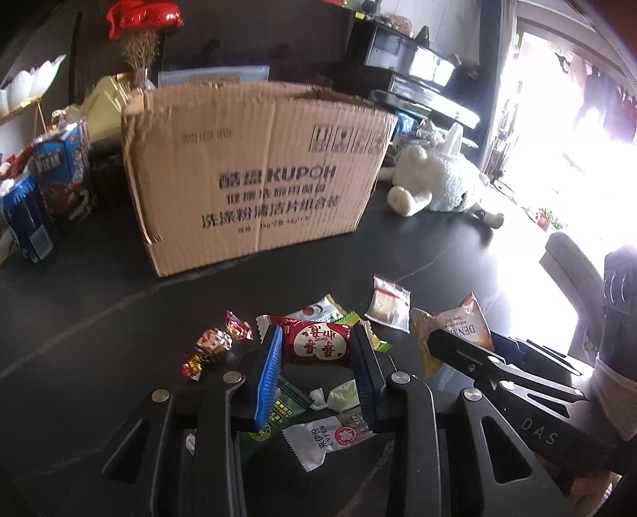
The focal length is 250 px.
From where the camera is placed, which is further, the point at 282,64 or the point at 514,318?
the point at 282,64

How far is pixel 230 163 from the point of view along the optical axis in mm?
153

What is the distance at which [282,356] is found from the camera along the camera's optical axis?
4.37 inches

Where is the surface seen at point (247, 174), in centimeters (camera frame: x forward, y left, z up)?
(16.7, 5.0, 7.1)

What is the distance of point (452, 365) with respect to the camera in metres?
0.115

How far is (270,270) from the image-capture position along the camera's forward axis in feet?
0.752

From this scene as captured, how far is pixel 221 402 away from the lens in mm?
62

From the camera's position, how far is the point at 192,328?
0.172 meters

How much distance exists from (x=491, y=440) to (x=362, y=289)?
19.3 cm

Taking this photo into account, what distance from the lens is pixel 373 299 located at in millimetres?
220

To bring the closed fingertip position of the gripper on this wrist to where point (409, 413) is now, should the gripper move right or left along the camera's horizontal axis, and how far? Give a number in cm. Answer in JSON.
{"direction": "right", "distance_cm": 2.7}

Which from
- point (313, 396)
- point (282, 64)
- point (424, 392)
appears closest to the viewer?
point (424, 392)

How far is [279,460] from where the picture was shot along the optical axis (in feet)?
0.394

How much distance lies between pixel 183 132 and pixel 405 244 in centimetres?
27.9

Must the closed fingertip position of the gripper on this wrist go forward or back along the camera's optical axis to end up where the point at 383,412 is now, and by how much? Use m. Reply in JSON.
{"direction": "back", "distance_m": 0.066}

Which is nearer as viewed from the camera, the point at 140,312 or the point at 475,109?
the point at 140,312

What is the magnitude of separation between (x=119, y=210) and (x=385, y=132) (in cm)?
33.7

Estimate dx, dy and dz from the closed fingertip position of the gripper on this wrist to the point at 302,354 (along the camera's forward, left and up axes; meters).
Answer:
(-0.019, 0.006, -0.006)

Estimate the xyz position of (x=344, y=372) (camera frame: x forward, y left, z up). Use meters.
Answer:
(0.173, -0.022, -0.077)

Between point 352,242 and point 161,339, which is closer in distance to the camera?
point 161,339

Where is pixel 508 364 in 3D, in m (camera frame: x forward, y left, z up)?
(0.123, -0.136, -0.066)

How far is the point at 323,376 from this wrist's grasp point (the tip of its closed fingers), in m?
0.058

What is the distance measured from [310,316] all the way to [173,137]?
0.164 metres

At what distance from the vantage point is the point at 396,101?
1.287 m

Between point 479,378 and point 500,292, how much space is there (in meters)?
0.269

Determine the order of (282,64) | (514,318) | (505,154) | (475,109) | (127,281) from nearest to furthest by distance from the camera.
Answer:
(127,281), (514,318), (282,64), (475,109), (505,154)

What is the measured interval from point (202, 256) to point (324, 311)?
0.386 ft
